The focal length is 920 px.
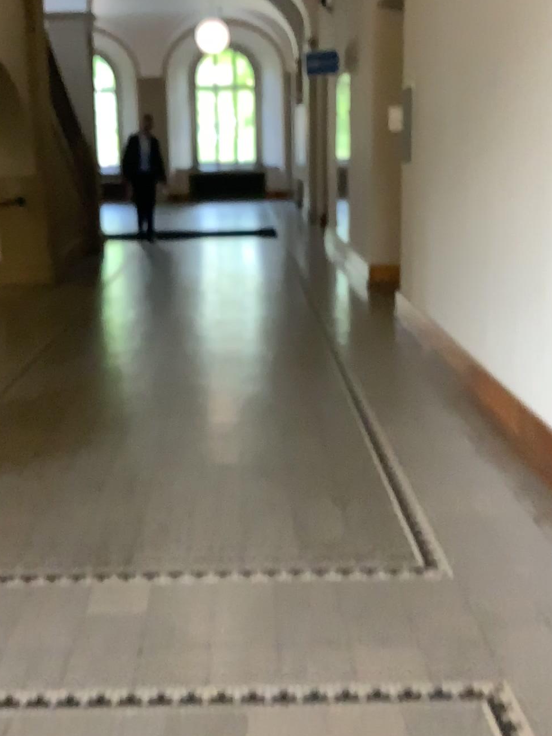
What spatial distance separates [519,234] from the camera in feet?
13.9

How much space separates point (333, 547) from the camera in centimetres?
349

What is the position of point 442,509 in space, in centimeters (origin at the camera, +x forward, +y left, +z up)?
(387, -68, -58)

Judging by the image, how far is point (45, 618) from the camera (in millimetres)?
2927

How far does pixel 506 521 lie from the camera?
12.3ft

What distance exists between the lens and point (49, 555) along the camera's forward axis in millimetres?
3385

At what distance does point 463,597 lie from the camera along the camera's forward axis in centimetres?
312

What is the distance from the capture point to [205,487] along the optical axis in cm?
408

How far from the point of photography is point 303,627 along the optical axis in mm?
2902

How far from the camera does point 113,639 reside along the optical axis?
281cm
